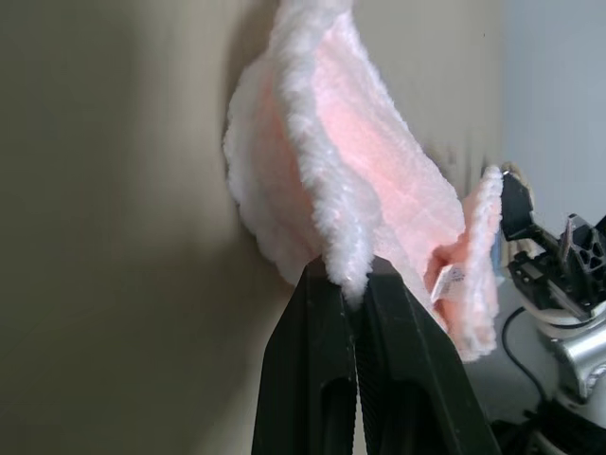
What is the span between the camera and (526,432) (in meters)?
0.406

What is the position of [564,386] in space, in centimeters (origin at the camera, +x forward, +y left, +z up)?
(37.3, -26.5, -15.8)

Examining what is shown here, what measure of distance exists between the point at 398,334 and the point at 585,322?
31.9cm

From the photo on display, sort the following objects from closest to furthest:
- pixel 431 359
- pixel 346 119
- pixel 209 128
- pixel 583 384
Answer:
pixel 431 359
pixel 209 128
pixel 346 119
pixel 583 384

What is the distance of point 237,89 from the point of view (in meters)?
0.096

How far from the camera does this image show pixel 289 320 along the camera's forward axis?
2.69 inches

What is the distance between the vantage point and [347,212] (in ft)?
0.257

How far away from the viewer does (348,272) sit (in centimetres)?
7.4

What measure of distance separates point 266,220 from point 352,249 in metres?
0.031

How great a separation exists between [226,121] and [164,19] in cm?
2.6

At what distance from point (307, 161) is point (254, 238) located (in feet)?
0.094

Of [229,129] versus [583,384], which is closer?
[229,129]

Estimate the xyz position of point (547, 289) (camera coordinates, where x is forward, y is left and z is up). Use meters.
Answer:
(0.281, -0.186, -0.045)

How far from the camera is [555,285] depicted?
0.275 metres

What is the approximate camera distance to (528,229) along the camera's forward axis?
32.1cm

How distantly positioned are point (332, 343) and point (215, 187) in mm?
48

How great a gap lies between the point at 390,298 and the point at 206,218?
0.045 metres

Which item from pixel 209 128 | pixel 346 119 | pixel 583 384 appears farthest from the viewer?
pixel 583 384

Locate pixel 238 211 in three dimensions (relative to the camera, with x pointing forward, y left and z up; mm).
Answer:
(97, 17, 5)

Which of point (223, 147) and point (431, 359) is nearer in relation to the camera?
point (431, 359)

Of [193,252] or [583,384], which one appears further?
[583,384]

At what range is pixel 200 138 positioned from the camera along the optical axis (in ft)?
0.283

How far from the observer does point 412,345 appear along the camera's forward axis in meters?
0.065
